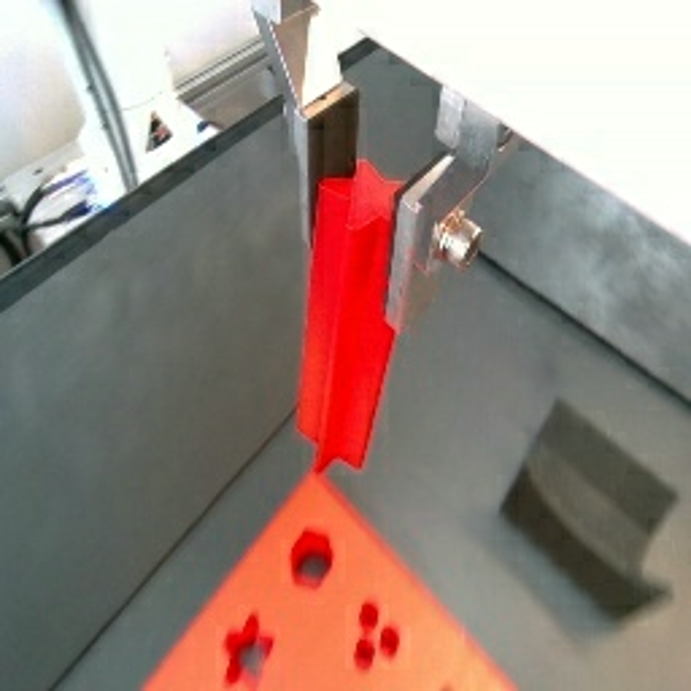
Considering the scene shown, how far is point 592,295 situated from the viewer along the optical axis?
51.0 cm

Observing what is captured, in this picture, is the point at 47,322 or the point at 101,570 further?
the point at 101,570

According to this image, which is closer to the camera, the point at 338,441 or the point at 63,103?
the point at 338,441

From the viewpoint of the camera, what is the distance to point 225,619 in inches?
12.80

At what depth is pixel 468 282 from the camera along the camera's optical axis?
0.564 meters

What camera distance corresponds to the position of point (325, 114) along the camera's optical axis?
5.12 inches

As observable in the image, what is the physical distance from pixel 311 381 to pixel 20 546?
0.982ft

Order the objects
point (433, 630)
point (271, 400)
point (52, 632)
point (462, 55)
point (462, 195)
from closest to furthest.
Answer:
point (462, 55), point (462, 195), point (433, 630), point (52, 632), point (271, 400)

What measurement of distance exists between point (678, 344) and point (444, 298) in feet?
0.858

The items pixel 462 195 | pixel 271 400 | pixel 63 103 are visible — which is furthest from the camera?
pixel 63 103

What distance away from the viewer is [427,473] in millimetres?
436

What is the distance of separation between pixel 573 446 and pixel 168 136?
543mm

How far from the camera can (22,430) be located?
13.04 inches

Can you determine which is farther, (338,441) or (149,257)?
(149,257)

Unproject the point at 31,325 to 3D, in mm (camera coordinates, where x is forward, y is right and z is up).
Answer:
(334, -245, 14)

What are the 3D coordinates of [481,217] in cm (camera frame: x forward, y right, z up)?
(57.5, 19.7, 13.4)

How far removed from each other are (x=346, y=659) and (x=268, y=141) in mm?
371

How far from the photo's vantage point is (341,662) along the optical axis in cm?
31.1

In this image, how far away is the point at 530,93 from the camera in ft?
0.229

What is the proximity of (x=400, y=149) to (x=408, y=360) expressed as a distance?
8.13 inches

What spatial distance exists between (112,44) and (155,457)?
0.336 meters

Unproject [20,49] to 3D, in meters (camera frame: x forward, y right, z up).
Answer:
(0.684, -0.517, 0.365)

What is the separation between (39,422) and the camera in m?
0.337
